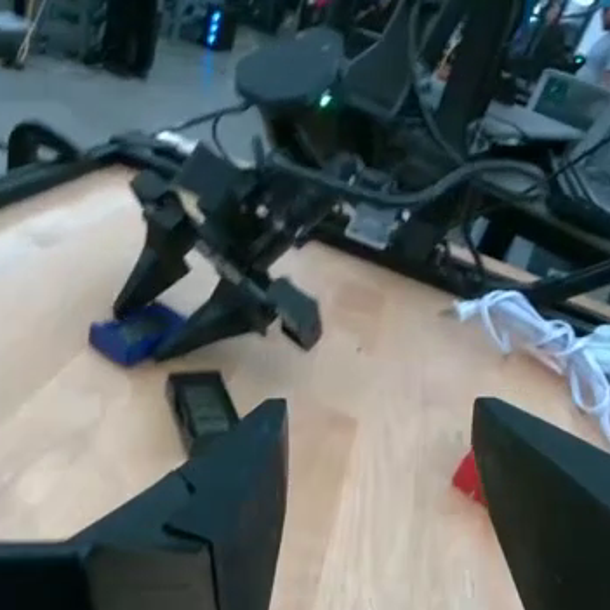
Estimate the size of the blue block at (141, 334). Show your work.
True size ≈ 6.3 cm
Endpoints: (97, 350), (185, 320)
Size in the image = √((185 − 97)² + (350 − 320)²) = 93 px
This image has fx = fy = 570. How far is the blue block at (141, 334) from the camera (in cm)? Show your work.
Distance from the camera = focal length × true size ÷ size in the image = 570 × 6.3 ÷ 93 = 38.6 cm
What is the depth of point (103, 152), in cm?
62.7
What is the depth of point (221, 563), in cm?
6.3
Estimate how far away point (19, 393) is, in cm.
32.4
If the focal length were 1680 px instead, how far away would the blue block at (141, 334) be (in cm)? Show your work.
Distance from the camera = focal length × true size ÷ size in the image = 1680 × 6.3 ÷ 93 = 113.8 cm
